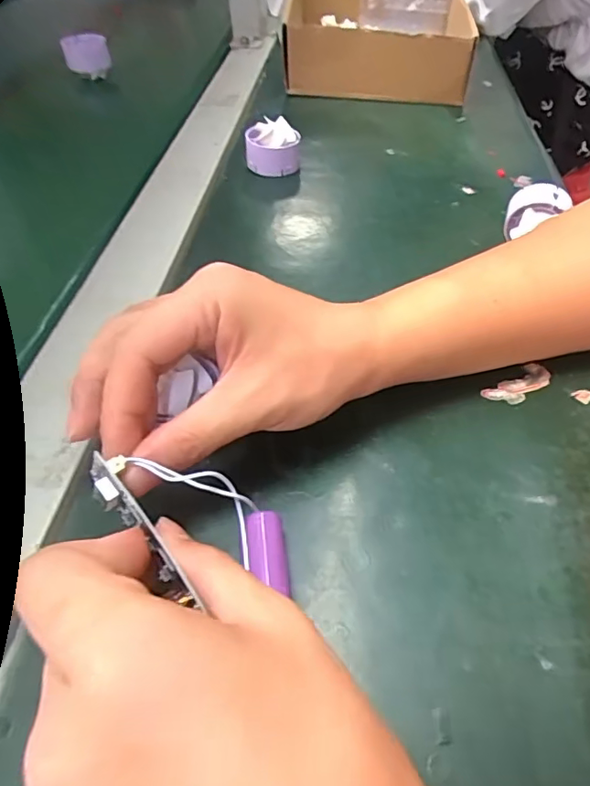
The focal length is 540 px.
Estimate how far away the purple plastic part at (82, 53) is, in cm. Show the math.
Edge pixels: (63, 55), (111, 55)
Physical size ≈ 5.2 cm
Size in pixels = 111 - 63 = 48 px
Distance = focal length × physical size / size in pixels = 540 × 5.2 / 48 = 58.5 cm
